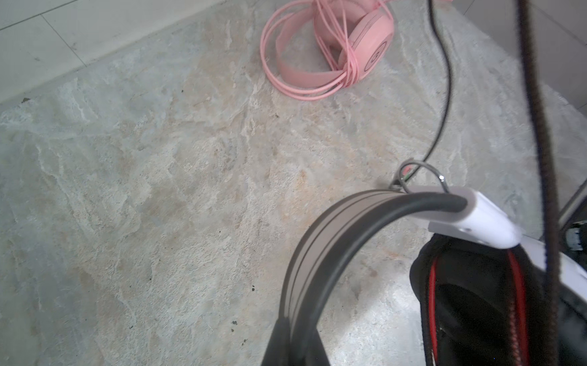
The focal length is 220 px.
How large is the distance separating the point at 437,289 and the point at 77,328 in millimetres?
416

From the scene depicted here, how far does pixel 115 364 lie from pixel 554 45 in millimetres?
961

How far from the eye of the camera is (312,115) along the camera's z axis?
16.71 inches

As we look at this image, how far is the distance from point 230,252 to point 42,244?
0.876 ft

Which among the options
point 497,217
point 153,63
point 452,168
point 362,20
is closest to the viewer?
point 497,217

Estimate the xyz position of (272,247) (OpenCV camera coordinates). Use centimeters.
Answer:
(-3.2, 9.3, 33.3)

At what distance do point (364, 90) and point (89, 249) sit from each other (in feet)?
1.720

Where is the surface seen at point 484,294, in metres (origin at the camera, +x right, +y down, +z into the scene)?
(0.099, 0.054, 0.113)

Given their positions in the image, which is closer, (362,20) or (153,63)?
(362,20)

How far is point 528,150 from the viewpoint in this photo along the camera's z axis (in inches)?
17.09

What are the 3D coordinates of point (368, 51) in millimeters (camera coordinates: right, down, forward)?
(123, -201, 385)

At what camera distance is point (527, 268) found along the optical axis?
0.102 metres

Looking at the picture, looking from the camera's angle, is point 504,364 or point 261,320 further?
point 261,320

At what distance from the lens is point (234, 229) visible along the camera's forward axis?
0.338 meters

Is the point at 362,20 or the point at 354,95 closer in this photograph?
the point at 362,20

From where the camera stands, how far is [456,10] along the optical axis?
56.2cm

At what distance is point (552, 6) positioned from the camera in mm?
500

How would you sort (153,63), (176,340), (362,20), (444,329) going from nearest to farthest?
(444,329)
(176,340)
(362,20)
(153,63)

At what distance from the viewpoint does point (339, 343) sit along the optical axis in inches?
11.57

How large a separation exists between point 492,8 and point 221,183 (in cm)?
73.2

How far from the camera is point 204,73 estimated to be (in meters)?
0.439

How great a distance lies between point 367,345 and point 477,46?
622mm

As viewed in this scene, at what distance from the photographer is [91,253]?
1.017 ft
